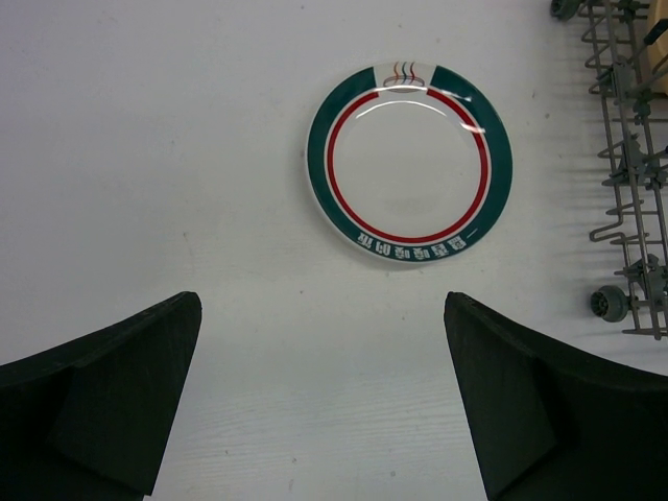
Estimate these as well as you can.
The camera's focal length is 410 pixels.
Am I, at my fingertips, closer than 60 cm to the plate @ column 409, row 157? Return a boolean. True
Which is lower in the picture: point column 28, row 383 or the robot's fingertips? Point column 28, row 383.
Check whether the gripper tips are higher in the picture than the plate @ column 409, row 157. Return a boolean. False.
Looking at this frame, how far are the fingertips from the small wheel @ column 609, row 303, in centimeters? Around 34.9 cm.
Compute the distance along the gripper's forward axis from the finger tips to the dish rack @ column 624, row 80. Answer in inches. Around 10.6 in.
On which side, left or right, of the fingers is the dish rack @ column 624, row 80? Right.
